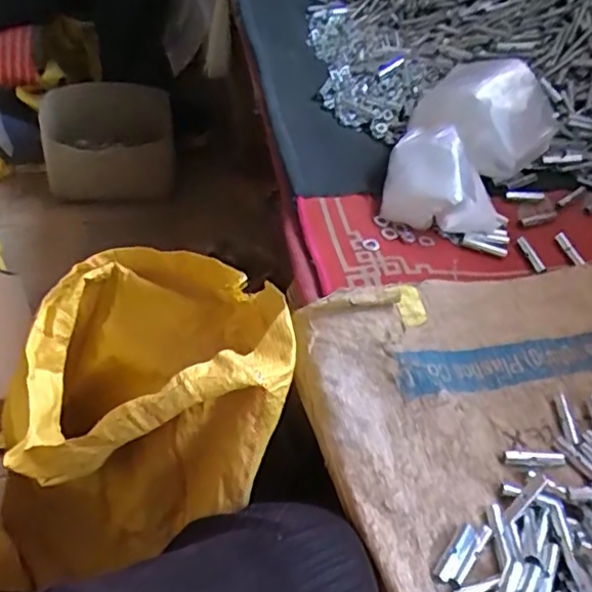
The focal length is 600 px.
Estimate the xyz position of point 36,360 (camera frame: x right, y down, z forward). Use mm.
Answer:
(-248, 61, 574)

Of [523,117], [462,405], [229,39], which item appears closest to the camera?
[462,405]

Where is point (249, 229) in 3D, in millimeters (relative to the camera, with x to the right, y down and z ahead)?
(-107, -151, 1374)

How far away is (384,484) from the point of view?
0.417 metres

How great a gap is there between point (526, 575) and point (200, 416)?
247 mm

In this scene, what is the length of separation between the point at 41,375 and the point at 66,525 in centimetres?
22.1

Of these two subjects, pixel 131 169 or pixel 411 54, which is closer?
pixel 411 54

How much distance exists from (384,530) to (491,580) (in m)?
0.072

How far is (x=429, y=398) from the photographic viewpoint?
459 millimetres

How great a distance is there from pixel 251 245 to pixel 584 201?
861 millimetres

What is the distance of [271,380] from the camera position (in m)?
0.427

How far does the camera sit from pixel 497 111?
599mm

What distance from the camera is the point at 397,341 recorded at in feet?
1.602

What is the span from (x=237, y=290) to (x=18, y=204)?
85.3 centimetres

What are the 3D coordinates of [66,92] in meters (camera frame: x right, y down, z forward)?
(-0.414, -0.366, 1.081)

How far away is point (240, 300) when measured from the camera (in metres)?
0.512

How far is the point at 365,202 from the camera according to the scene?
23.30 inches

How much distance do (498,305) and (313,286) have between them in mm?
164

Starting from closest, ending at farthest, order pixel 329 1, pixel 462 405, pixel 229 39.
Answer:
pixel 462 405 < pixel 329 1 < pixel 229 39

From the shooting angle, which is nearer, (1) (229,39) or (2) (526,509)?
(2) (526,509)

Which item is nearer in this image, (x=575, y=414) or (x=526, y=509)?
(x=526, y=509)

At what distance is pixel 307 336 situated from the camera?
0.494 m

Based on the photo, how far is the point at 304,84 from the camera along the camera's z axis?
69.0 centimetres
